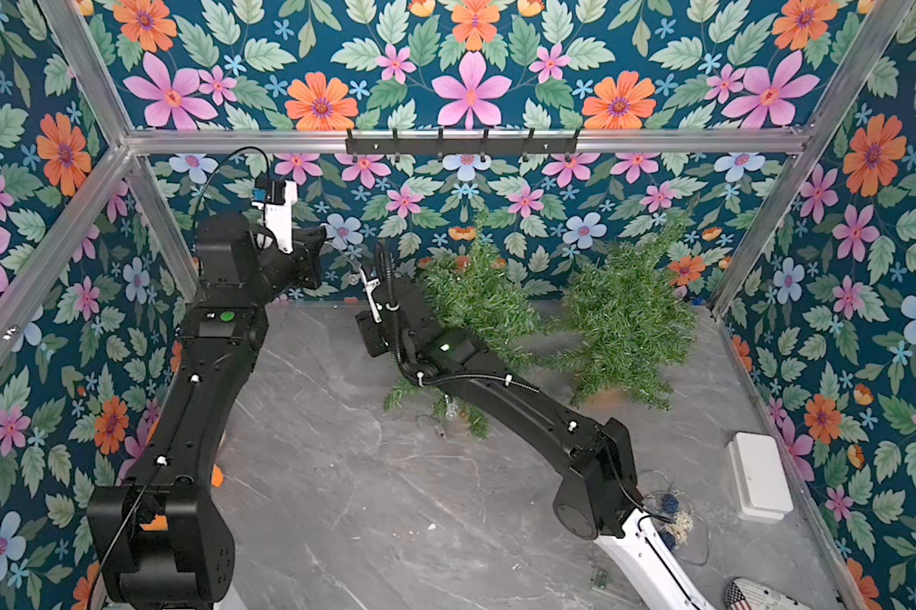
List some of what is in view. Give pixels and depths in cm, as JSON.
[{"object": "black hook rail", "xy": [356, 146], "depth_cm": 93.3}]
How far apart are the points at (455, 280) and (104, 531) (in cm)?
49.4
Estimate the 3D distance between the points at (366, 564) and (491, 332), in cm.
42.5
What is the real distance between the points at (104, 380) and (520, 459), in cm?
74.1
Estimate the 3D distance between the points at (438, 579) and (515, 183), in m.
0.723
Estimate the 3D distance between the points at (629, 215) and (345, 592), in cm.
87.7
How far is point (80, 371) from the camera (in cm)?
87.1
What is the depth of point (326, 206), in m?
1.073
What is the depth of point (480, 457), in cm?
99.0
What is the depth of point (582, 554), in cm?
87.5
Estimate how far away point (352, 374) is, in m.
1.109
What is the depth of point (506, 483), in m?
0.958
